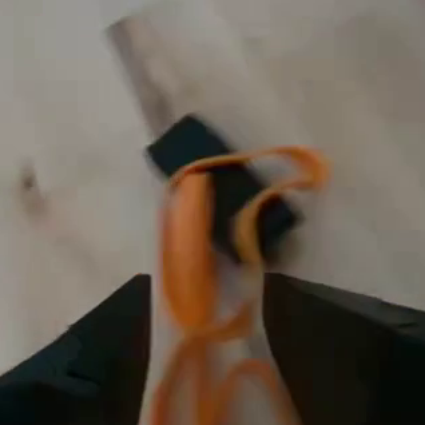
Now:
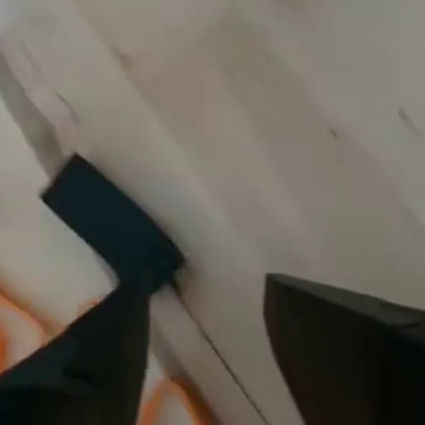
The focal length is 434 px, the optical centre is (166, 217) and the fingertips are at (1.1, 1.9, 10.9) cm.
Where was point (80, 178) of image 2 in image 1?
[190, 134]
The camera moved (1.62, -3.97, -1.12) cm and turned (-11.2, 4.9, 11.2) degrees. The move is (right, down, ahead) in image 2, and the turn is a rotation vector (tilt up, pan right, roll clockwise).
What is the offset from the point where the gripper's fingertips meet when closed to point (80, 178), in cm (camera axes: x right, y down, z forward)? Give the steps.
In image 1: (190, 134)
Lens distortion: small
Corrected for the turn = (190, 134) rotated by (11.2, -4.9, -11.2) degrees = (127, 42)
Shift in y = 42 - 178 = -136 px
Pixels from centre = 42 - 217 = -175 px
Depth = (focal length * move down - pixels from centre * move ahead) / shift = (434 * (-3.97) - (-175) * (-1.12)) / (-136) = (-1722.98 - 196) / (-136) = -1918.98 / (-136) = 14.1 cm
Right of the camera = (x - centre x) * depth / focal length = (80 - 166) * 14.1 / 434 = -2.8 cm
Down from the camera = (y - centre y) * depth / focal length = (178 - 217) * 14.1 / 434 = -1.3 cm
From the fingertips = (right, down, depth) - fingertips = (-2.8, -1.3, 14.1) - (1.1, 1.9, 10.9) = (-3.9, -3.2, 3.2) cm
Between the fingers? no
